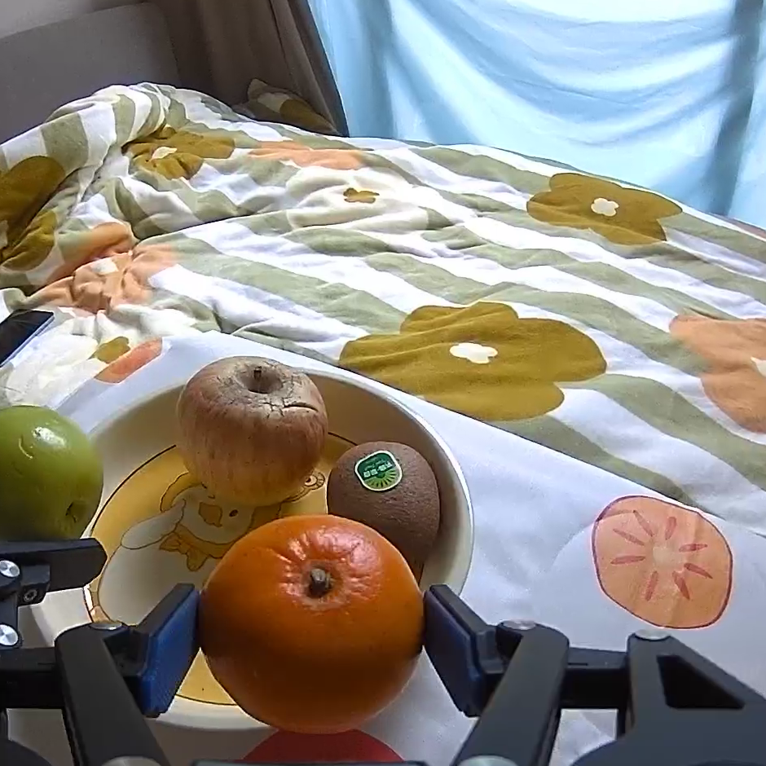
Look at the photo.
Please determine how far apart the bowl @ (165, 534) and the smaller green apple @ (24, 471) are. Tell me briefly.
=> 11.8 centimetres
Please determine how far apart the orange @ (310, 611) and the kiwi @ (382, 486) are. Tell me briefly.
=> 13.8 centimetres
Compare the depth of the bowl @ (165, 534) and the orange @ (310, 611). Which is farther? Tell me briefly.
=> Probably the bowl.
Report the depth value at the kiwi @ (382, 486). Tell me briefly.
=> Maybe 25.4 centimetres.
